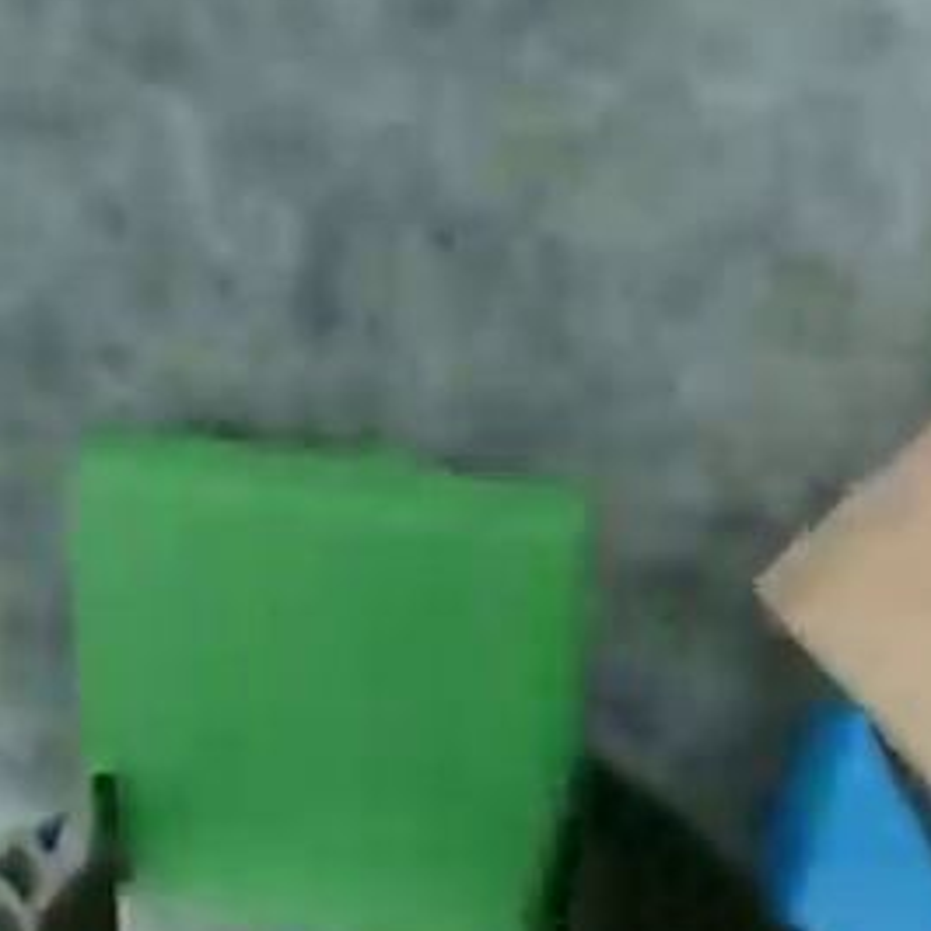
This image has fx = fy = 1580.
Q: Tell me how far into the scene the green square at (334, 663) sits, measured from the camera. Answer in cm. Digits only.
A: 10.6
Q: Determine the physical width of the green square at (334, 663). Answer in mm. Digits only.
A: 35
